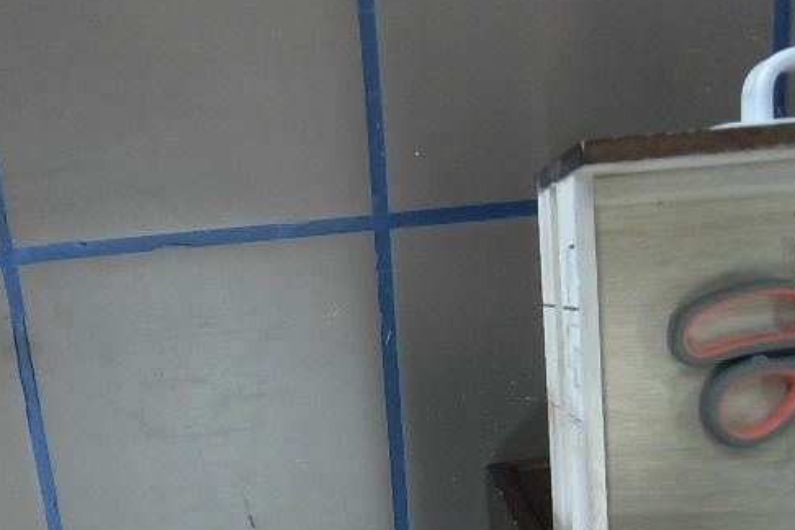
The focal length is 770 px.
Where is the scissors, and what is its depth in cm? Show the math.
Pixel: (761, 331)
Endpoints: (732, 287), (793, 421)
Apparent size = sqrt((793 - 732)^2 + (421 - 287)^2) = 147 px
True size ≈ 7.1 cm
Depth = focal length * true size / apparent size = 770 * 7.1 / 147 = 37.2 cm
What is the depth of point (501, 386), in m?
0.495
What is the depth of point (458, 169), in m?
0.465
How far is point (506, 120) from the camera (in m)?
0.458
